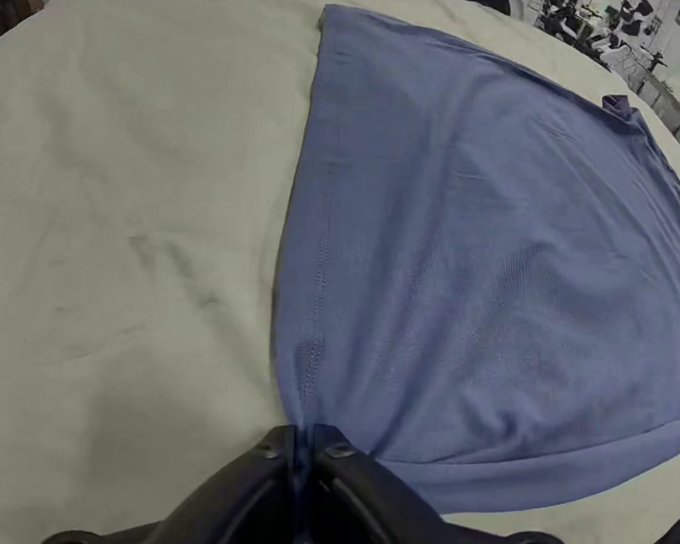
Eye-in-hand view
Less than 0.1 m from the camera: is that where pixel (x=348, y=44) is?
no
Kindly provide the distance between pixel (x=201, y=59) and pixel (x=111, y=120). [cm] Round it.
10 cm
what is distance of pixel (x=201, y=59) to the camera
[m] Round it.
0.21 m
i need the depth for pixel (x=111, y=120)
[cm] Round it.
16 cm
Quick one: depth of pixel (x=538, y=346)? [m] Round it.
0.16 m
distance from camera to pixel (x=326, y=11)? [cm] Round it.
29 cm
